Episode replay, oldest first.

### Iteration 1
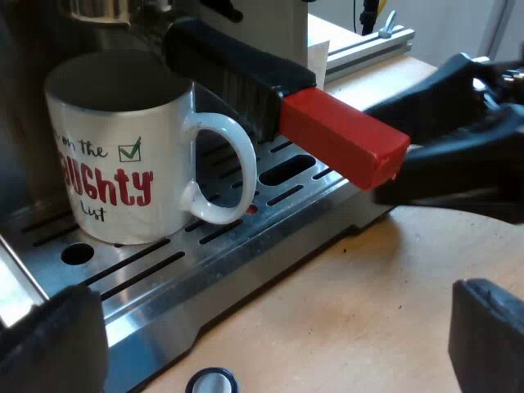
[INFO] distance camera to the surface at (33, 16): 0.27 metres.

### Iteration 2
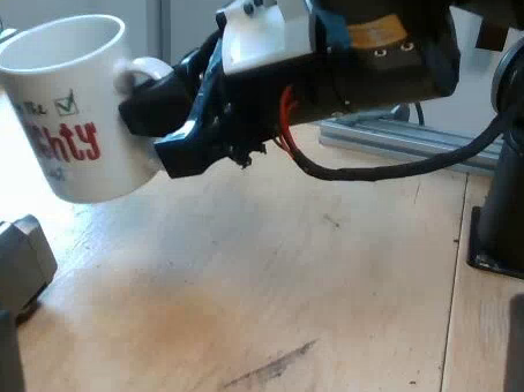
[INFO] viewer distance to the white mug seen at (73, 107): 0.40 metres.
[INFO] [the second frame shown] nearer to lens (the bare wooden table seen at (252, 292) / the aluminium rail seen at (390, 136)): The bare wooden table.
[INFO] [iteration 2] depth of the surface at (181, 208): 0.54 metres.
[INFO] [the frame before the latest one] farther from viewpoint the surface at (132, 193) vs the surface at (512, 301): The surface at (132, 193).
